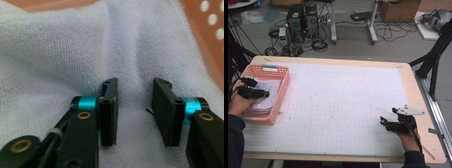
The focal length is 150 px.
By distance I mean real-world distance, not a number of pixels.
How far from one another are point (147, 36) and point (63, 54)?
0.09m

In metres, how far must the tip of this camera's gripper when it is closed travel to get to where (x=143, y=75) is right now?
0.03

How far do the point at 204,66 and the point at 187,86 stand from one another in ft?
0.16

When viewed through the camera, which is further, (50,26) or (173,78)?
(173,78)

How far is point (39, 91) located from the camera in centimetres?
12.5

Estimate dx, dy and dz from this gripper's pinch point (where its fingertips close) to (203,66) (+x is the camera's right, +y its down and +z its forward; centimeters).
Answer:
(7.3, -2.4, 3.1)

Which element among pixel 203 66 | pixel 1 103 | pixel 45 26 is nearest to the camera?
pixel 45 26

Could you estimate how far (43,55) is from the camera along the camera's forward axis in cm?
10.0

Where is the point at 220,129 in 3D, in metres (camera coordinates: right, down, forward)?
(0.047, 0.019, 0.062)

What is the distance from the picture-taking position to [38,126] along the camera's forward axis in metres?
0.11

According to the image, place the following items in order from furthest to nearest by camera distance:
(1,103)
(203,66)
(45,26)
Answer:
(203,66), (1,103), (45,26)

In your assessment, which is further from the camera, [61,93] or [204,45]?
[204,45]

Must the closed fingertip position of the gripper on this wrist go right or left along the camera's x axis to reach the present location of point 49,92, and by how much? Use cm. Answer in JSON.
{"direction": "left", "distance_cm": 6.7}

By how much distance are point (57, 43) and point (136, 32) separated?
3.45 inches

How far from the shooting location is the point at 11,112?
117mm

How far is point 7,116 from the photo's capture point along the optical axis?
11.5 cm

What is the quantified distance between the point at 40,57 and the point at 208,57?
150mm

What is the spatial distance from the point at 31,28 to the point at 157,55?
0.10m

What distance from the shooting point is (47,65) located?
0.10m

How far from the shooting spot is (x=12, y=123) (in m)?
0.11

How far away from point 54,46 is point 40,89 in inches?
1.75

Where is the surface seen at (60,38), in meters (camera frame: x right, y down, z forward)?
(-0.032, -0.029, 0.098)

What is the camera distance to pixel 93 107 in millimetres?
84

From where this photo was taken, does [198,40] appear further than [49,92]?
Yes

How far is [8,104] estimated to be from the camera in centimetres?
11.9

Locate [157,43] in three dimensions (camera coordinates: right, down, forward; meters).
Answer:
(0.043, -0.038, 0.139)
